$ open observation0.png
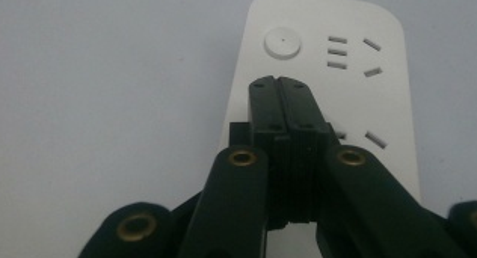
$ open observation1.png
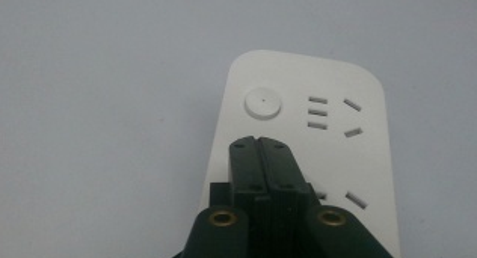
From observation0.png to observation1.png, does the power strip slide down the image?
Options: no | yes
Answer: yes
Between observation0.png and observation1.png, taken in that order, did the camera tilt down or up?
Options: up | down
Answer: up
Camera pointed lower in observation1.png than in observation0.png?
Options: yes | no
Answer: no
